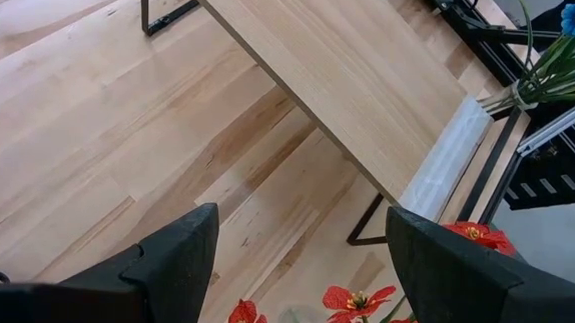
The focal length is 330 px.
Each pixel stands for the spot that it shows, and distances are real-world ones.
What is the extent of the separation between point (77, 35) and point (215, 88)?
0.583 feet

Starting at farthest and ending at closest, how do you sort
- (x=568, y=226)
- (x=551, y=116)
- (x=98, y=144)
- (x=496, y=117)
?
(x=568, y=226) → (x=551, y=116) → (x=496, y=117) → (x=98, y=144)

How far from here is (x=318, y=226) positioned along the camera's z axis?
44.5cm

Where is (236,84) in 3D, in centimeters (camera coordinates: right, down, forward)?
(-7.1, -10.8, 45.5)

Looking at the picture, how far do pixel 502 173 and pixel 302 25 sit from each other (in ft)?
1.657

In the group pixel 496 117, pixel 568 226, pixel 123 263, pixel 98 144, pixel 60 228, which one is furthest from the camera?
pixel 568 226

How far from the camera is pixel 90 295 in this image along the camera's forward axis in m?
0.041

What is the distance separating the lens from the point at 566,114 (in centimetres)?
62.1

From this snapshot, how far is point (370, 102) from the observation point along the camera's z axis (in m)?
0.345

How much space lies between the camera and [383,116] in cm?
34.7

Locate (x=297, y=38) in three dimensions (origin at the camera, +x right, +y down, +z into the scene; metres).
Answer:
(0.009, -0.124, 0.329)

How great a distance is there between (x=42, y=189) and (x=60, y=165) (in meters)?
0.031

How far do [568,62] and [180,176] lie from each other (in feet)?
1.645

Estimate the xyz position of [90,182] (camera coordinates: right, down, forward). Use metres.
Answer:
(-0.220, 0.024, 0.354)

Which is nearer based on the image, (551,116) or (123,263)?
(123,263)

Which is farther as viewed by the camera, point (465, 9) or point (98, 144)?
point (465, 9)

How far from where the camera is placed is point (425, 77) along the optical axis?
1.275 feet

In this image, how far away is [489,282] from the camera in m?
0.065

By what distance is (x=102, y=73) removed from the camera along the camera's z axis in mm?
390

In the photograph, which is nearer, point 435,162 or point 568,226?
point 435,162

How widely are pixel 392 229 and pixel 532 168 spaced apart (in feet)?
2.739

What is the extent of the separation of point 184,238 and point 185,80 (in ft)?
1.283

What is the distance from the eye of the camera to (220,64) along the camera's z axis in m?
0.454
